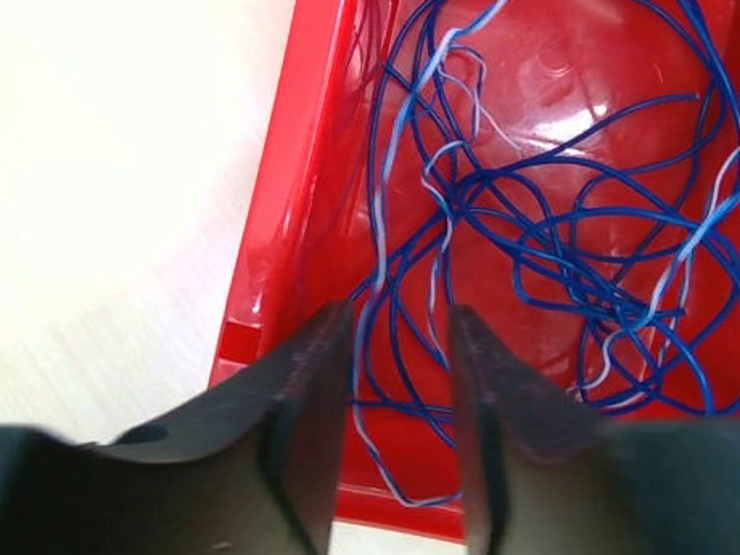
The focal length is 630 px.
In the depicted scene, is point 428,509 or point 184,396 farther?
point 184,396

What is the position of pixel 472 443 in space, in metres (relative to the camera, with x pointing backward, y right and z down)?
(-0.091, 0.015, 0.024)

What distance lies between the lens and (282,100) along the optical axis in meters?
0.111

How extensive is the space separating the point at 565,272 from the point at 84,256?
0.144m

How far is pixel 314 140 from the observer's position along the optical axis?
11.2 cm

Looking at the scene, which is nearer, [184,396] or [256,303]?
[256,303]

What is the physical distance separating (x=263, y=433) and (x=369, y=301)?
11.3 centimetres

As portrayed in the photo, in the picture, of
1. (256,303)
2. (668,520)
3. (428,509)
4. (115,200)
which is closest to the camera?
(668,520)

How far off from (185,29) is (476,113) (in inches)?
3.53

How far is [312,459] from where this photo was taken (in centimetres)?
10.5

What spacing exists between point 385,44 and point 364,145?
1.12 inches

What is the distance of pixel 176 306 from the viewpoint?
19.6 centimetres

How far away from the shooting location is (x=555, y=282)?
0.184 m

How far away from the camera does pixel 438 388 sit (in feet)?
0.626

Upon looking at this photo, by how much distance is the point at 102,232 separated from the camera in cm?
19.6

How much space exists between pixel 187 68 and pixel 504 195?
101mm

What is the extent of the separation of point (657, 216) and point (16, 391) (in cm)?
19.8

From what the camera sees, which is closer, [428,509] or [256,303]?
[256,303]

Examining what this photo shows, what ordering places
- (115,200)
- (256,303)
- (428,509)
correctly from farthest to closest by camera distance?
(115,200) > (428,509) > (256,303)

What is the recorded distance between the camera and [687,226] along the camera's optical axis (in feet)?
0.556

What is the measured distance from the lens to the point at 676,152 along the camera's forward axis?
0.175 meters

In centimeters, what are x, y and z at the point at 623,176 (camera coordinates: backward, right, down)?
(-17.6, 7.4, -2.9)

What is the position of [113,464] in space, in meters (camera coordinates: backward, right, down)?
(-0.044, -0.017, 0.012)
